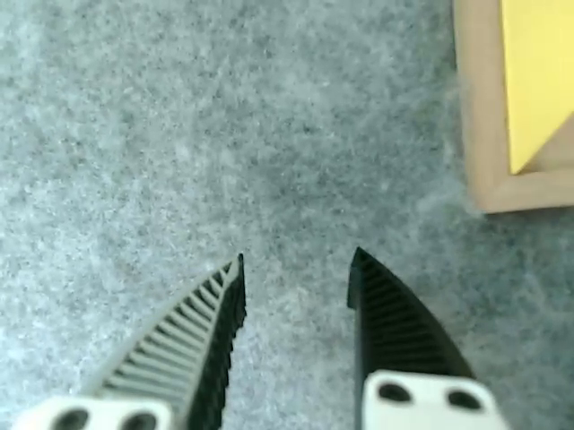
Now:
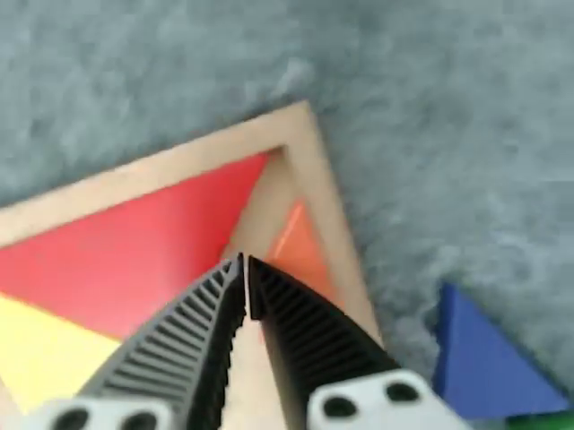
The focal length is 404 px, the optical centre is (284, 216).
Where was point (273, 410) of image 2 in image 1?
out of view
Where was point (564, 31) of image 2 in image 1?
out of view
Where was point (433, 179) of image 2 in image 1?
out of view
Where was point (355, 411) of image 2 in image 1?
on the gripper
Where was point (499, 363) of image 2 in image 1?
out of view
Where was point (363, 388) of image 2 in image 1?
on the gripper
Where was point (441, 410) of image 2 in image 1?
on the gripper
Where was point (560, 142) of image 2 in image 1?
out of view
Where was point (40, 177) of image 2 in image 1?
out of view
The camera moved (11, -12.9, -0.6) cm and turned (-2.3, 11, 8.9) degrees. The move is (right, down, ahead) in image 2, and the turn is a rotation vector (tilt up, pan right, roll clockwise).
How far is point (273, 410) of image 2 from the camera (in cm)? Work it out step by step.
Match in image 1: out of view, so can't triangulate
Depth ≈ 13.8 cm
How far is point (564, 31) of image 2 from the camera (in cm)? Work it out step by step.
Match in image 1: out of view, so can't triangulate
Depth ≈ 12.3 cm
